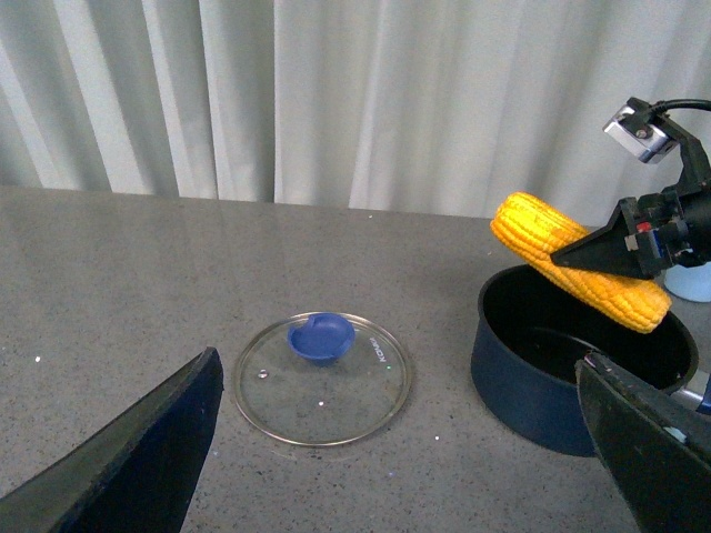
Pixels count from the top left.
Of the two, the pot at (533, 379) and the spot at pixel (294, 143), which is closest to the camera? The pot at (533, 379)
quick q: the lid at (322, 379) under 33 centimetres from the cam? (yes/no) No
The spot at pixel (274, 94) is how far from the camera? 65.8 centimetres
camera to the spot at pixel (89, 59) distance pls 65.5 centimetres
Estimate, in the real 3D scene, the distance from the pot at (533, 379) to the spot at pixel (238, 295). 34.9 centimetres
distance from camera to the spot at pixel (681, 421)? 7.4 centimetres
